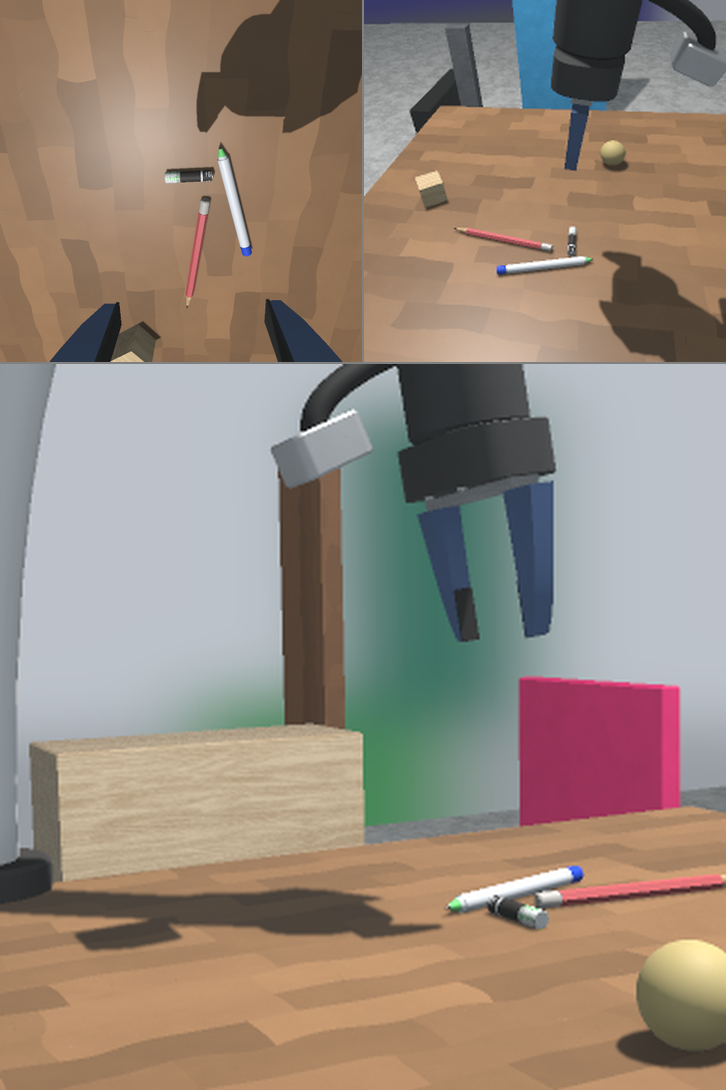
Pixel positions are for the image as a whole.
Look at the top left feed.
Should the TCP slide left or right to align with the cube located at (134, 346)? left
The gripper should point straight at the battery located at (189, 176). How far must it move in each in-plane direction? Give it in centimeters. 0.2 to the left; 2.0 up
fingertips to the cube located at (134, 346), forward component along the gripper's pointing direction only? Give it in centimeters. 16.2
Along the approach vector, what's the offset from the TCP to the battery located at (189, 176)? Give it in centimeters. 14.8
